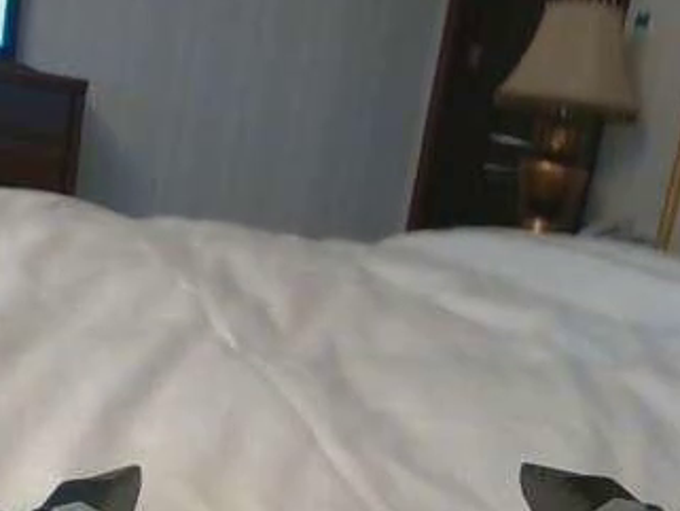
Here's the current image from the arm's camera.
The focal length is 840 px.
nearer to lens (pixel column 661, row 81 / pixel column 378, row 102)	pixel column 661, row 81
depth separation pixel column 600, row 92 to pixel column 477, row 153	1.2m
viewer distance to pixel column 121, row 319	0.7m
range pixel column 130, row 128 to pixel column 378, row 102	1.1m
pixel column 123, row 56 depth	3.3m
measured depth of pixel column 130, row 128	3.3m
